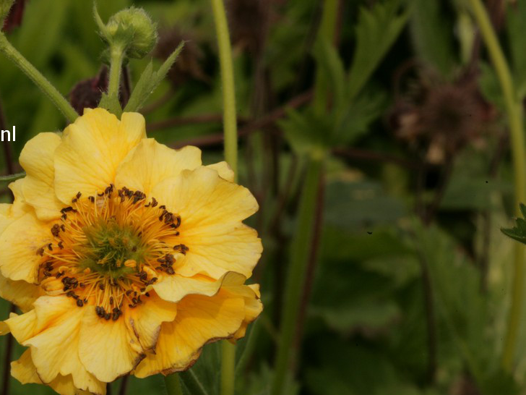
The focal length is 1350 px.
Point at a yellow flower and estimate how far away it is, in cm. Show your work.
Pixel: (118, 256)
Edges: (11, 364), (225, 163)
Size in the image = √((225 − 11)² + (364 − 163)²) = 294 px
Physical size ≈ 4.0 cm
Depth = focal length × physical size ÷ size in the image = 1350 × 4.0 ÷ 294 = 18.4 cm
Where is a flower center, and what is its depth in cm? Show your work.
Pixel: (110, 249)
Edges: (42, 286), (180, 216)
Size in the image = √((180 − 42)² + (286 − 216)²) = 155 px
Physical size ≈ 2.2 cm
Depth = focal length × physical size ÷ size in the image = 1350 × 2.2 ÷ 155 = 19.2 cm
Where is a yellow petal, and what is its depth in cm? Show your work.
Pixel: (193, 330)
Edges: (137, 376), (240, 295)
Size in the image = √((240 − 137)² + (376 − 295)²) = 131 px
Physical size ≈ 1.8 cm
Depth = focal length × physical size ÷ size in the image = 1350 × 1.8 ÷ 131 = 18.5 cm
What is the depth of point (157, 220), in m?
0.188
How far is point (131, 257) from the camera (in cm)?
19.1
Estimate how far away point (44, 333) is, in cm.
18.3
